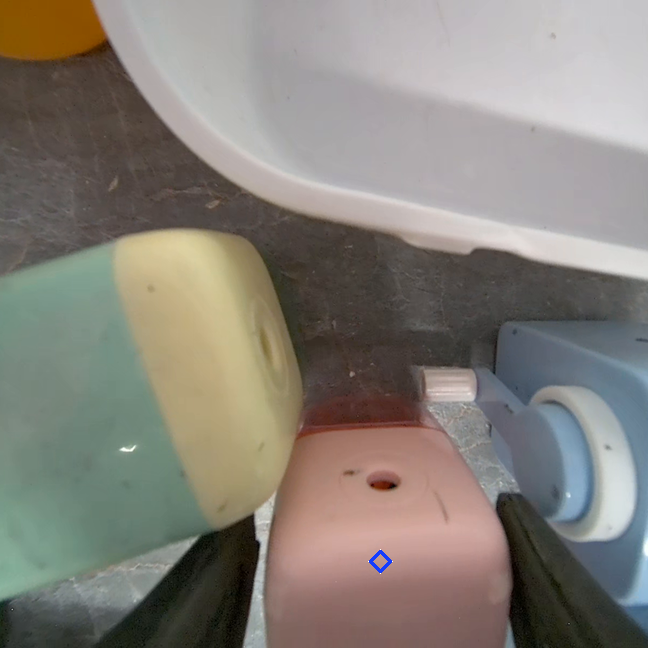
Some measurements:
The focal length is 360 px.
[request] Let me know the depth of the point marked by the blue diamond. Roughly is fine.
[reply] Approx. 7 cm
